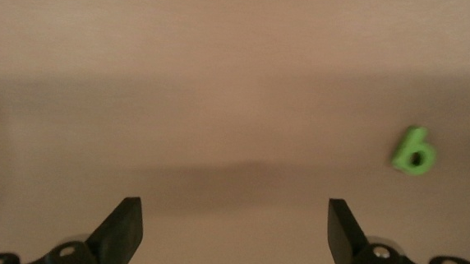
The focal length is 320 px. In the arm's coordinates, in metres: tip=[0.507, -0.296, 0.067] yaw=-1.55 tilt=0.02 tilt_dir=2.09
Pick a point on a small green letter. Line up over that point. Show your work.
Small green letter: at (413, 158)
Where the gripper would land: (242, 170)
Offset right in the image: about 0.126 m
Offset up in the image: about 0.007 m
Image right, in the arm's axes = (cos(yaw), sin(yaw)) = (cos(-1.55), sin(-1.55)) = (0.021, -1.000)
Image up, in the arm's axes = (-sin(yaw), cos(yaw)) = (1.000, 0.021)
Move = offset right * image right + offset up * image up = 0.126 * (0.021, -1.000) + 0.007 * (1.000, 0.021) = (0.010, -0.126) m
New position = tip + move = (0.507, -0.296) + (0.010, -0.126) = (0.517, -0.422) m
Length of the move = sqrt(0.010^2 + (-0.126)^2) = 0.126 m
Lined up before moving (within 0.02 m)? 0.126 >= 0.02, so no
